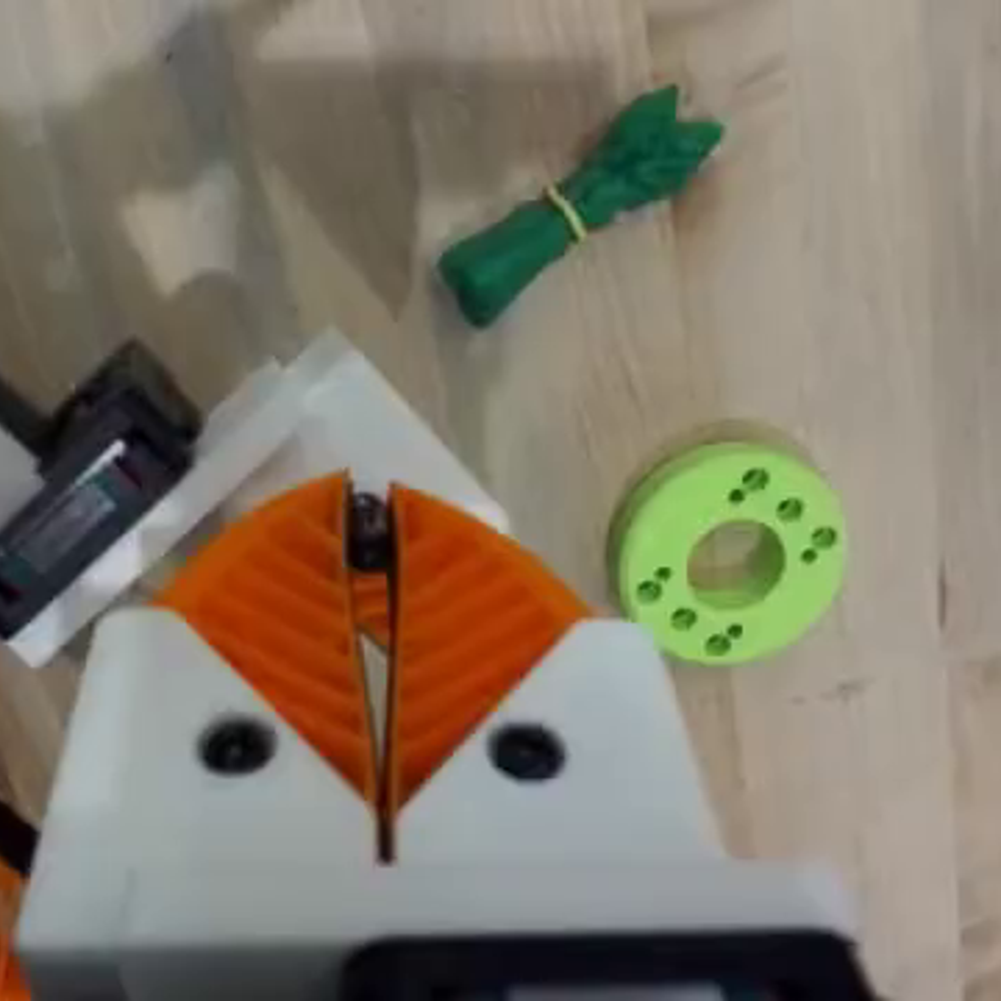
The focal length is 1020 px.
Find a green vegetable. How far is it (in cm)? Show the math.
Position in the image: (579, 190)
Edge pixels: (457, 305), (692, 117)
Span in the image = sqrt((692 - 457)**2 + (305 - 117)**2) = 301 px
Real span ~ 9.6 cm
Depth = focal length * real span / span in the image = 1020 * 9.6 / 301 = 32.5 cm
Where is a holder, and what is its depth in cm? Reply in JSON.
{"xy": [51, 557], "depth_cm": 18.8}
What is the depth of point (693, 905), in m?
0.096
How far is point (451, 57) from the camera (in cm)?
34.3
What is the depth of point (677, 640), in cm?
40.3
